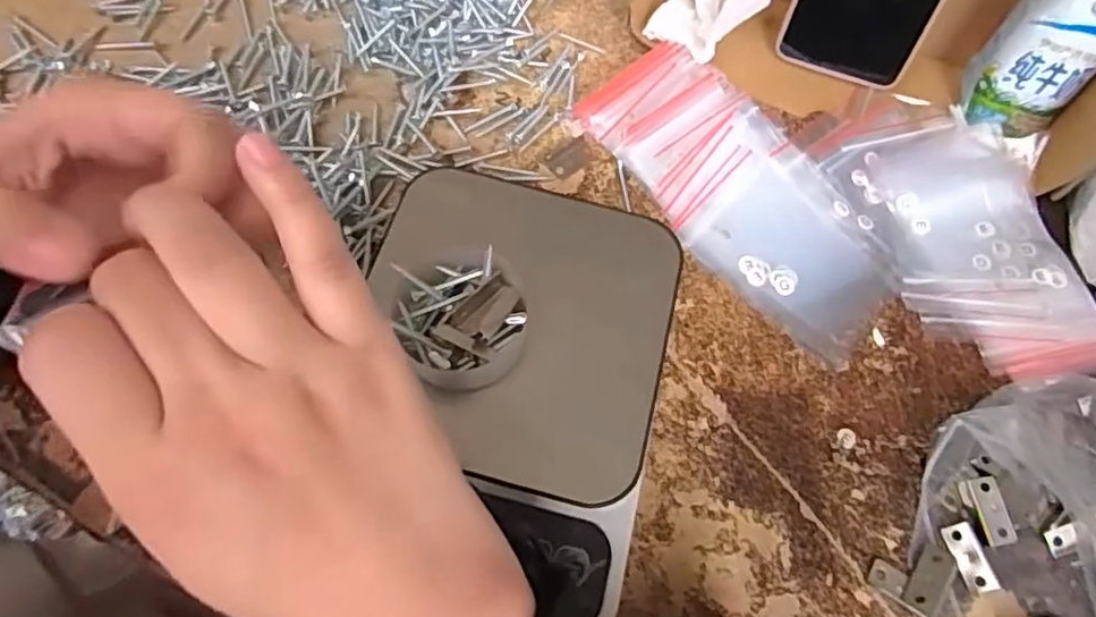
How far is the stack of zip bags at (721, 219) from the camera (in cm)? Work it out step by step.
Opposite edges: (616, 73), (870, 328)
Real size ~ 19.8 cm
Apparent size = sqrt((870 - 616)**2 + (328 - 73)**2) = 360 px
Focal length ~ 680 px
Distance = focal length * real size / apparent size = 680 * 19.8 / 360 = 37.4 cm
